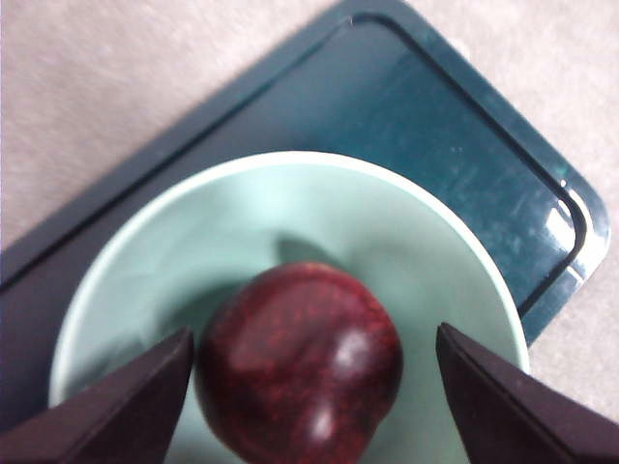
Query: The tray at x=368, y=86, left or right of the fingertips, and how much?
Result: 2.2 centimetres right
Query: The teal bowl at x=250, y=215, left or right of the fingertips, and how much?
Result: 2.3 centimetres left
Query: To aim at the teal bowl at x=250, y=215, must I shift up or down in what my camera sees?
Result: Up
Query: In the gripper frame, what's the up/down move from the current aim to the tray at x=368, y=86?
Result: 6.3 centimetres up
Query: Going 7 centimetres along the direction the fingers point: short of the teal bowl at x=250, y=215 still? Write 1 for yes and 0 for no.
Result: 0
Query: After a 4.6 centimetres push forward along its pointing axis, is the end effector still shy of the tray at x=368, y=86? Write 1 for yes and 0 for no.
Result: 1
